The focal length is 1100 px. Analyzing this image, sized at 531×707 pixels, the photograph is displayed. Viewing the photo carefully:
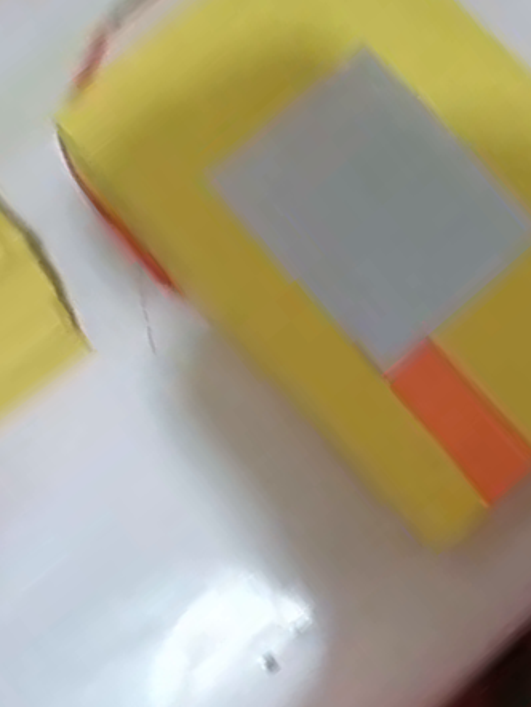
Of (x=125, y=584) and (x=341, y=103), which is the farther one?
(x=125, y=584)

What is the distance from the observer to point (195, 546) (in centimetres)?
49.1

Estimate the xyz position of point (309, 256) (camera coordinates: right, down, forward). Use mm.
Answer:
(18, -39, 447)

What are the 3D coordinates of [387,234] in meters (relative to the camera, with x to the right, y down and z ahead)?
(0.050, -0.049, 0.448)

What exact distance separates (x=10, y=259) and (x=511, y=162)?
0.218m

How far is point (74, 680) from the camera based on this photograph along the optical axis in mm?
468

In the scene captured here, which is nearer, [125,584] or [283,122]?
[283,122]

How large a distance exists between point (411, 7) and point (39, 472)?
0.252 m

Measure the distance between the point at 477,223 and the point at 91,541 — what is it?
0.705 feet

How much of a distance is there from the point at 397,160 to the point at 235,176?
2.58 inches

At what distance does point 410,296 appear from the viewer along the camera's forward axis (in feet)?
1.471

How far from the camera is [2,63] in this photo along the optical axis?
1.676ft

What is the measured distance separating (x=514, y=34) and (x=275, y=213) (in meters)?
0.186

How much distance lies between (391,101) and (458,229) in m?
0.058

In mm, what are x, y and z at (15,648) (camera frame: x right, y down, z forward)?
(-105, 124, 466)

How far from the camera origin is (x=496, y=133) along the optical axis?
0.450 meters

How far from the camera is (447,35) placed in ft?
1.470

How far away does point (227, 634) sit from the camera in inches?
19.07

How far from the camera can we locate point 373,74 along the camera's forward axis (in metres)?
0.439

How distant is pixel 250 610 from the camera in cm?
48.7
